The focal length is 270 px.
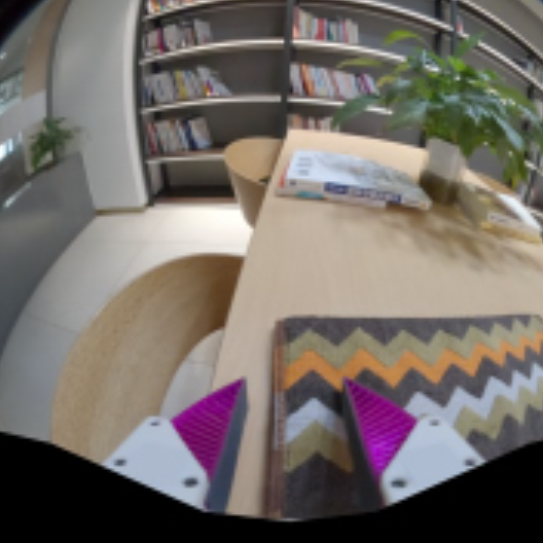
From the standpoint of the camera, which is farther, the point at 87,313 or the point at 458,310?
the point at 87,313

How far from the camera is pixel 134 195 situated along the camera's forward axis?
6.253 feet

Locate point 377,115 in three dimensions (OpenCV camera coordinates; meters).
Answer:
(0.761, -1.159, 1.636)

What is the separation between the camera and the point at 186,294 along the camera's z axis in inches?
15.17

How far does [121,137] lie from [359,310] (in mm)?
2053

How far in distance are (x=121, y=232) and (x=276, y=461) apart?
2030 mm

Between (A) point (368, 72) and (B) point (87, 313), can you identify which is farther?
(A) point (368, 72)

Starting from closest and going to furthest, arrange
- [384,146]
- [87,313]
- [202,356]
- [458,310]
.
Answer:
[458,310] → [384,146] → [202,356] → [87,313]

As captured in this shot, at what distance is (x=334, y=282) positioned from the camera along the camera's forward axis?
0.958ft

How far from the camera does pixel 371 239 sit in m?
0.36

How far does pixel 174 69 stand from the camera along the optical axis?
152.6cm

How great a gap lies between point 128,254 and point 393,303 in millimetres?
1703

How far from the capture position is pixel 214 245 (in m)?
1.64

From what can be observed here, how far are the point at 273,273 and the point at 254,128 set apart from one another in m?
1.90

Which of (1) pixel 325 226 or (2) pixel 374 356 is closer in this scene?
(2) pixel 374 356

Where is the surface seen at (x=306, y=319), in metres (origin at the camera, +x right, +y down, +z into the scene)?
(0.031, 0.042, 0.234)

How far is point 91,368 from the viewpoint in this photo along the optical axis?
0.24 metres

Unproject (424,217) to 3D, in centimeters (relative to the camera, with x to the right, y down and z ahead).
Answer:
(26.6, -9.7, 41.4)

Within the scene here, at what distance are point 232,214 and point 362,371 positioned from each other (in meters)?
1.84

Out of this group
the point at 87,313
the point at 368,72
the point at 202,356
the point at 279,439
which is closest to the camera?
the point at 279,439

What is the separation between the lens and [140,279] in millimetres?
328

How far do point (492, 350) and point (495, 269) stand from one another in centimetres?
19.2

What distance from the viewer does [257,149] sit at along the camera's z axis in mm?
859
